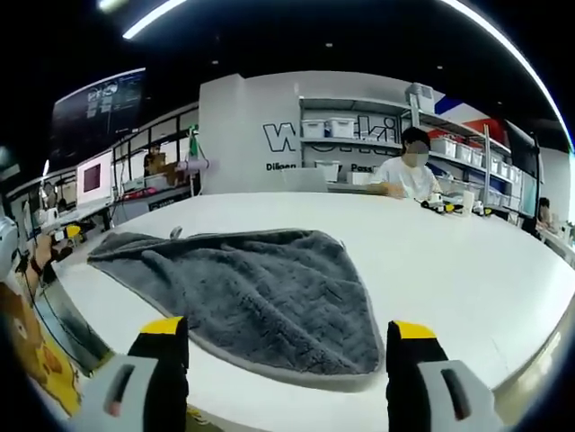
The camera's distance to pixel column 240, row 204 is greater than its distance to the dark grey towel at column 260, row 292 by 661 mm.
The depth at pixel column 359, row 104 is 1938 mm.
The camera sees pixel column 230, row 389 at a depth of 120 mm.
From where the picture was taken, pixel column 430, row 206 is about 781 mm away.
The depth offset of pixel column 426, row 187 relative to pixel column 163, row 211 is 243 mm.
